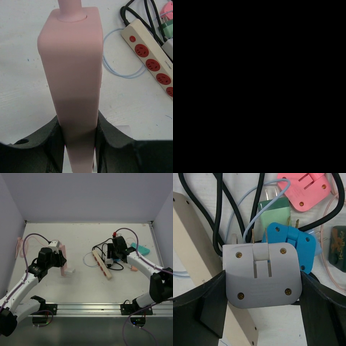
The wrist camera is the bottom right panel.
the beige strip at (182, 238) forward separation from the jaw tips along the approach axis: 52 millimetres
the grey plug at (262, 269) distance (gripper tips): 19 millimetres
left or right from the jaws to the beige strip at (182, 238): left
